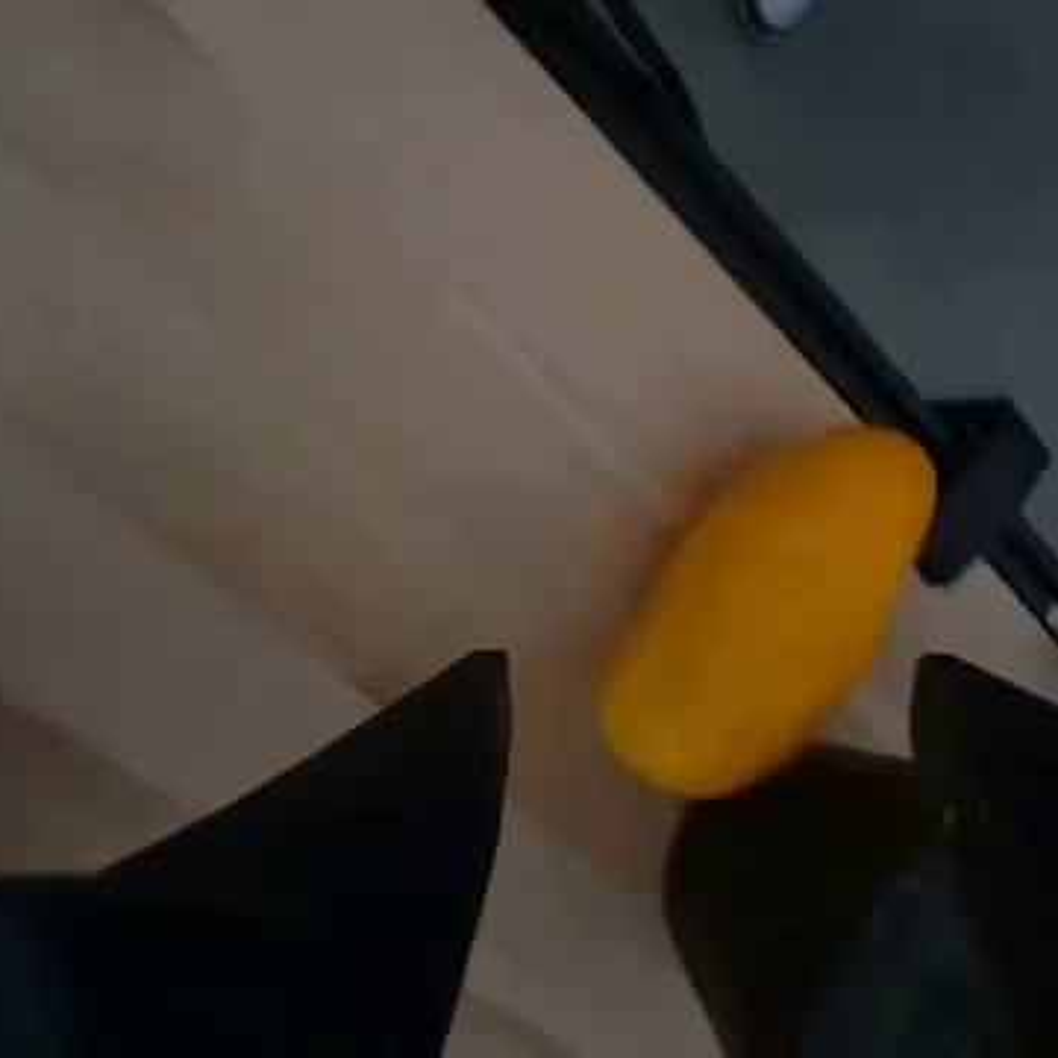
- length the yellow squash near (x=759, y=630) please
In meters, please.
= 0.110
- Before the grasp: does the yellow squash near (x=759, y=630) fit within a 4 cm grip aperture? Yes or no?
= no
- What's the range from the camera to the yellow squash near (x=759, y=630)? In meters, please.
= 0.227
